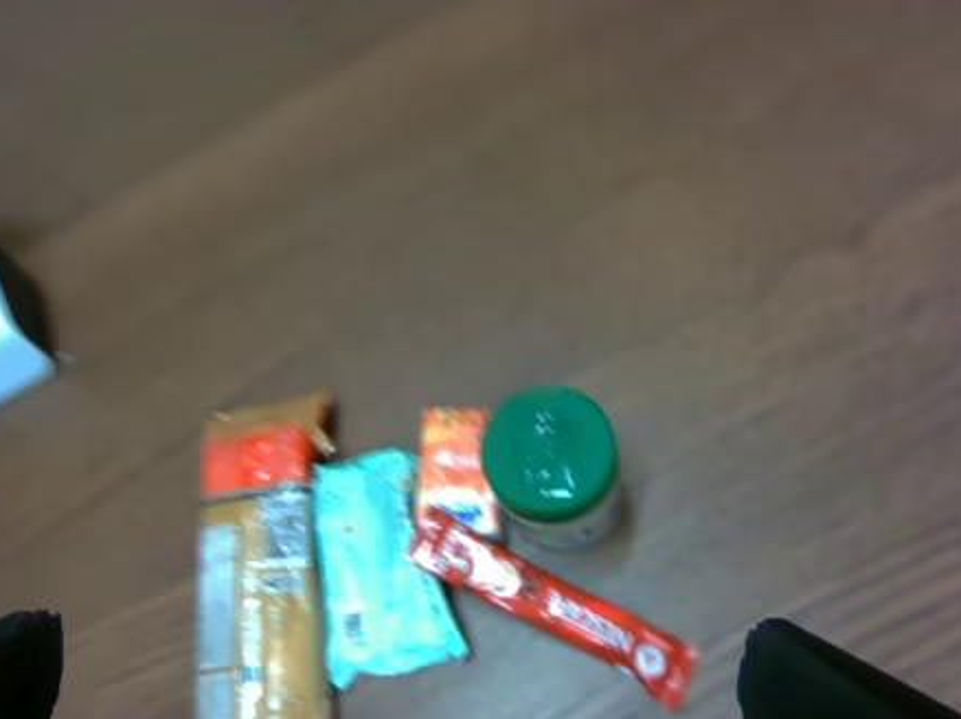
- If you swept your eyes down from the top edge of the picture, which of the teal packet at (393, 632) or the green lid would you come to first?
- The green lid
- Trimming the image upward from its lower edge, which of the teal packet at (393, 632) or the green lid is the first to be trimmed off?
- The teal packet
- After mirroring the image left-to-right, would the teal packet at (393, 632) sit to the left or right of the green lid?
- Right
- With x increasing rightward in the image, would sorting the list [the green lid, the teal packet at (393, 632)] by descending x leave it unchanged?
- Yes
